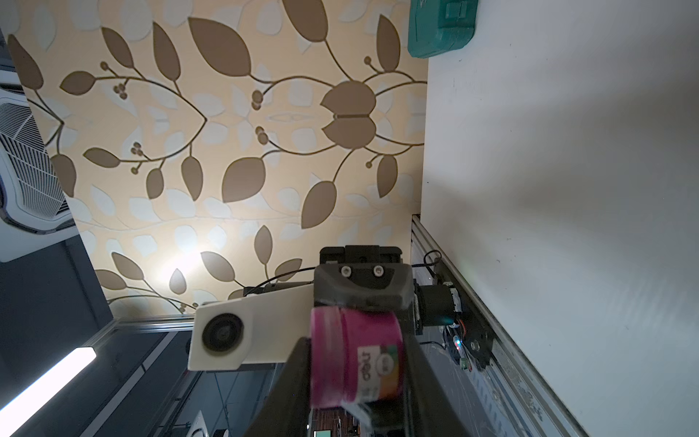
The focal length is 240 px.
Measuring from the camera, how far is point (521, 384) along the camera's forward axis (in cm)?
26.4

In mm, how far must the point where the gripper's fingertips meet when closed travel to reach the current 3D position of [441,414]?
40

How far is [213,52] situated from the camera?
21.95 inches

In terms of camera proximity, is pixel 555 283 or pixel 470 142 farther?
pixel 470 142

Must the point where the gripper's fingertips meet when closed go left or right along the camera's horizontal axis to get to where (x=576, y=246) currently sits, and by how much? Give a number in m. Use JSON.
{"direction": "right", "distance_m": 0.178}

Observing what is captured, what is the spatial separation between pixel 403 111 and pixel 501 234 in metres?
0.404

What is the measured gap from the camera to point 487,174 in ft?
1.005

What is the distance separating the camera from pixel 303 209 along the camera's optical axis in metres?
0.684

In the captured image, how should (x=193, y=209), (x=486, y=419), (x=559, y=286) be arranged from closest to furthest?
(x=559, y=286) < (x=486, y=419) < (x=193, y=209)

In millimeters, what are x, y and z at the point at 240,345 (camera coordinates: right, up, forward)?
(-66, -73, 147)

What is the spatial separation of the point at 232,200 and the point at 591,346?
0.722 meters

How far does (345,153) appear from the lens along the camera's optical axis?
0.631 metres

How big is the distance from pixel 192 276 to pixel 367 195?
1.965ft

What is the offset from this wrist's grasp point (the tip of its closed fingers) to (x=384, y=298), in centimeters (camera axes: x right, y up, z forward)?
(1.3, 1.8, 0.8)

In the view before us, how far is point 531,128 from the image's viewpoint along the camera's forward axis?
23.1cm

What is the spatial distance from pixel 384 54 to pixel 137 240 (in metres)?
0.840

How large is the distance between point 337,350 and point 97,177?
2.981 feet

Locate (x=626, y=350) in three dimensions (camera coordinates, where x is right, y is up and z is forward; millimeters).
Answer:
(183, -84, 162)

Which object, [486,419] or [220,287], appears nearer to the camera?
[486,419]

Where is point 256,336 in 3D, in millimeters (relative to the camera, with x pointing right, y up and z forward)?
(-60, -72, 156)

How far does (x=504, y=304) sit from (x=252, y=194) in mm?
611

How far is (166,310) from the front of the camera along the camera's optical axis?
818mm

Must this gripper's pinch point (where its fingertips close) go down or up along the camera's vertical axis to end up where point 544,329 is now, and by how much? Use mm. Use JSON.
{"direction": "down", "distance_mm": 49}

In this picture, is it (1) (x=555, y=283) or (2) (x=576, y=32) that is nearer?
(2) (x=576, y=32)

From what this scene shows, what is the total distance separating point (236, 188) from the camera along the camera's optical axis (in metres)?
0.665

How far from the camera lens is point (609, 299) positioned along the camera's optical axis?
171 mm

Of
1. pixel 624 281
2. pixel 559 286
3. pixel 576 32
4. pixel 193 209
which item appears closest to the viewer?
pixel 624 281
